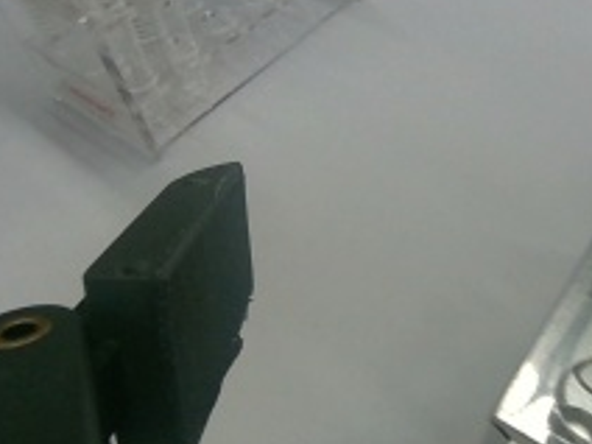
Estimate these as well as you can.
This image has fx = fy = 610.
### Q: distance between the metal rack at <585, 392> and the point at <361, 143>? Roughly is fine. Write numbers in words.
seventeen centimetres

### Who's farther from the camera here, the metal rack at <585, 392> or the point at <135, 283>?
the metal rack at <585, 392>

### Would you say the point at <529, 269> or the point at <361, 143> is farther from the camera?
the point at <361, 143>

